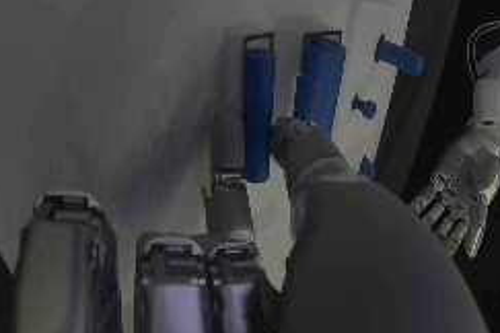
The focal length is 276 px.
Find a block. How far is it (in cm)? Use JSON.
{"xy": [319, 78], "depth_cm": 14.3}
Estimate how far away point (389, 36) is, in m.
0.250
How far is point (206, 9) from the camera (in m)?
0.108
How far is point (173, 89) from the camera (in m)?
0.113
